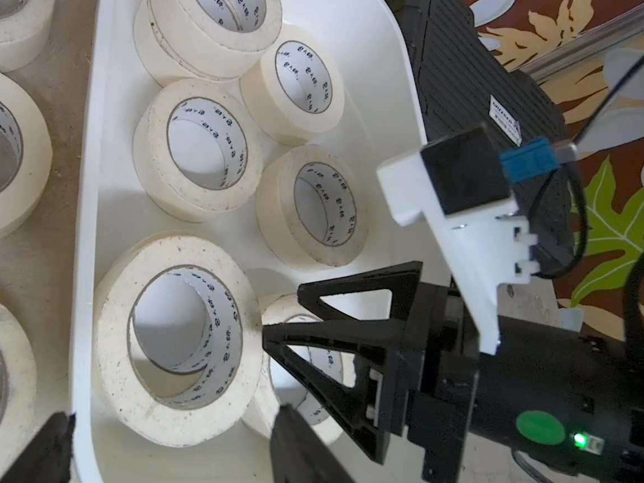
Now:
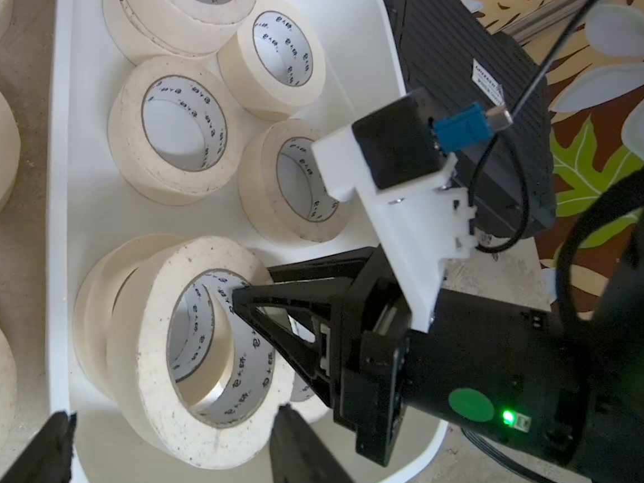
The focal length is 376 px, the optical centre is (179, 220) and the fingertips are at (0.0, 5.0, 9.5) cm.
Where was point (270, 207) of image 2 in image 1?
[287, 229]
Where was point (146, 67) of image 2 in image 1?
[173, 88]
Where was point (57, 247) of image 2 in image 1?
[85, 253]
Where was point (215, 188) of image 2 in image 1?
[234, 207]
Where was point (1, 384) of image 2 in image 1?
[22, 385]
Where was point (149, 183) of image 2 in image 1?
[170, 198]
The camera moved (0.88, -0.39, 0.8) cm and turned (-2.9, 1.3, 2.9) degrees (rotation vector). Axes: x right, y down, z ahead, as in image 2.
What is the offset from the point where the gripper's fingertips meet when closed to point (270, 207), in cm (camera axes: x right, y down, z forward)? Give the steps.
Same point in image 1: (287, 229)
Lens distortion: small
Corrected for the turn = (287, 229) rotated by (2.9, -1.3, -2.9) degrees = (278, 205)
Shift in x = 278 − 270 = 8 px, too small to triangulate
Estimated depth ≈ 33.3 cm
Right of the camera = (x − centre x) × depth / focal length = (270 − 179) × 33.3 / 376 = 8.1 cm
Down from the camera = (y − centre y) × depth / focal length = (207 − 220) × 33.3 / 376 = -1.2 cm
From the fingertips = (right, down, depth) − fingertips = (8.1, -1.2, 33.3) − (0.0, 5.0, 9.5) = (8.1, -6.2, 23.8) cm
Is that point where the fingertips would close? no
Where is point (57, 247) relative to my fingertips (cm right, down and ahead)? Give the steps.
Same point in image 1: (85, 253)
Lens distortion: small
Corrected for the turn = (85, 253) rotated by (2.9, -1.3, -2.9) degrees = (78, 239)
Shift in x = 78 − 57 = 21 px
Pixels from centre = 78 − 179 = -101 px
Depth = (focal length × move right − pixels from centre × move ahead) / shift = (376 × 0.88 − (-101) × 0.8) / 21 = (330.88 − (-80.8)) / 21 = 411.68 / 21 = 19.6 cm
Right of the camera = (x − centre x) × depth / focal length = (57 − 179) × 19.6 / 376 = -6.4 cm
Down from the camera = (y − centre y) × depth / focal length = (247 − 220) × 19.6 / 376 = 1.4 cm
From the fingertips = (right, down, depth) − fingertips = (-6.4, 1.4, 19.6) − (0.0, 5.0, 9.5) = (-6.4, -3.6, 10.1) cm
Is that point where the fingertips would close? no
